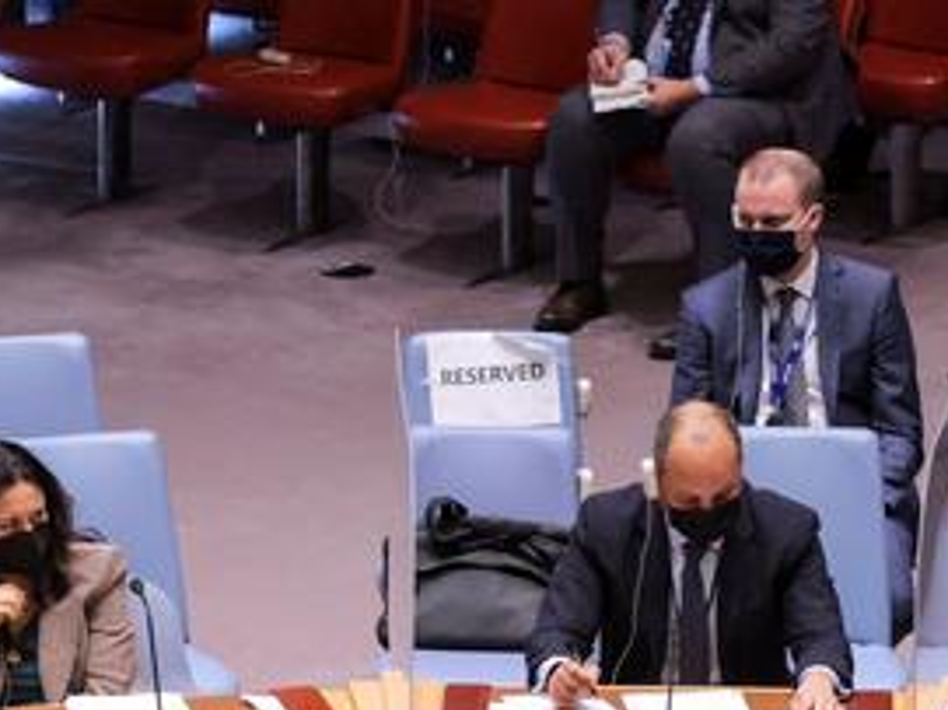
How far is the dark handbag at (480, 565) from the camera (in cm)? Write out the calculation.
Edge pixels: (452, 497), (452, 651)
Real size ≈ 26.8 cm
Apparent size = 651 - 497 = 154 px
Focal length ≈ 8860 px
Depth = focal length × real size / apparent size = 8860 × 26.8 / 154 = 1541.9 cm
